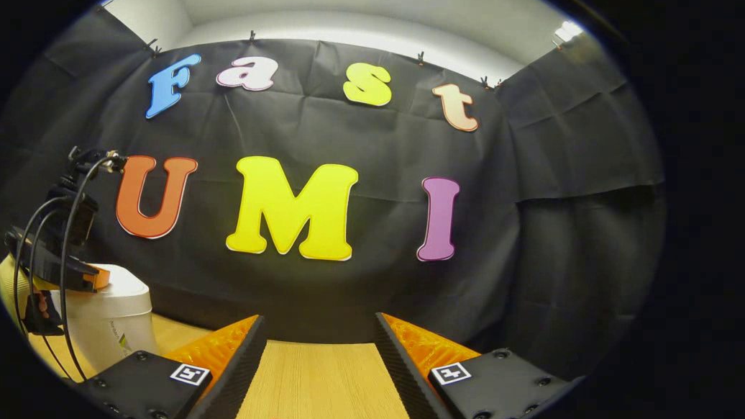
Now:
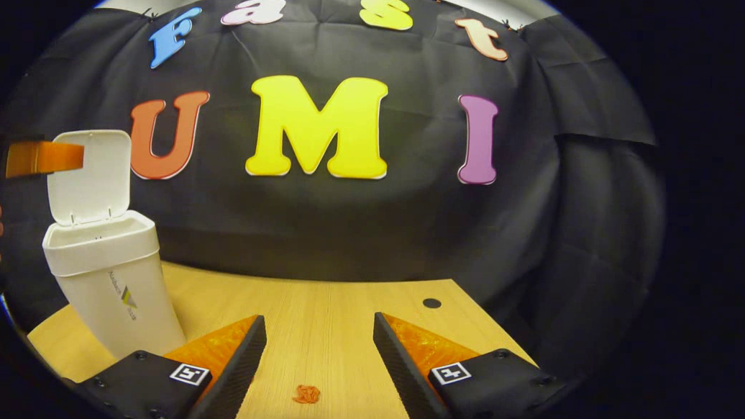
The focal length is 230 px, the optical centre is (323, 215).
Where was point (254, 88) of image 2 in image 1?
[239, 166]
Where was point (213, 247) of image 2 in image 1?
[192, 307]
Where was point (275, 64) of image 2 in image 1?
[260, 141]
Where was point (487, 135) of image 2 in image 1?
[446, 215]
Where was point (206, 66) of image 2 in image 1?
[197, 129]
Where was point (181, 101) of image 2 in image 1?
[171, 165]
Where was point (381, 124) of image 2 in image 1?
[349, 211]
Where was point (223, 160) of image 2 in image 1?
[206, 233]
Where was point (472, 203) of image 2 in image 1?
[433, 275]
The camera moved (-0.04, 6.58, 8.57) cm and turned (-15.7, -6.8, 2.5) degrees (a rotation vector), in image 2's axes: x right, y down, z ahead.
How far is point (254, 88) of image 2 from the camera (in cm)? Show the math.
Same point in image 1: (239, 166)
Lens distortion: too large to triangulate
Depth by eye ≈ 54.9 cm
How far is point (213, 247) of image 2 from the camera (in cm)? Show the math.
Same point in image 1: (192, 307)
Lens distortion: too large to triangulate
Depth by eye ≈ 64.7 cm
